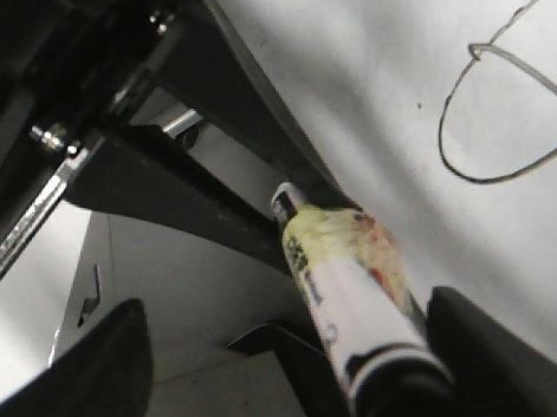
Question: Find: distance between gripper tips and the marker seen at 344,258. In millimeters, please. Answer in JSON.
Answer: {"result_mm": 20}

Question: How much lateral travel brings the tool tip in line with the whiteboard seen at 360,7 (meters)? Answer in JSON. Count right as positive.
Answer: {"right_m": 0.037}

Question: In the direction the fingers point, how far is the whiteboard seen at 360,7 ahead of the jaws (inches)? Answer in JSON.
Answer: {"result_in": 7.6}

